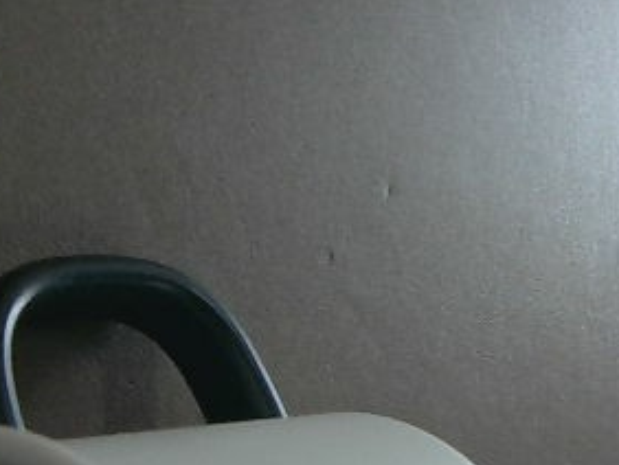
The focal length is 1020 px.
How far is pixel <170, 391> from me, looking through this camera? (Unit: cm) Approx. 22.3 cm.
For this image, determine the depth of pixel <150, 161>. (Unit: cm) Approx. 21.9 cm.
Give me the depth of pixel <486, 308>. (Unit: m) Approx. 0.318 m.
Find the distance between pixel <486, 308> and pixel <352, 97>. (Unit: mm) Approx. 89 mm.
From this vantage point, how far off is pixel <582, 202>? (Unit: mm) Approx. 370 mm.
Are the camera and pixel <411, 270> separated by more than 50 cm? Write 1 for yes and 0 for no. 0
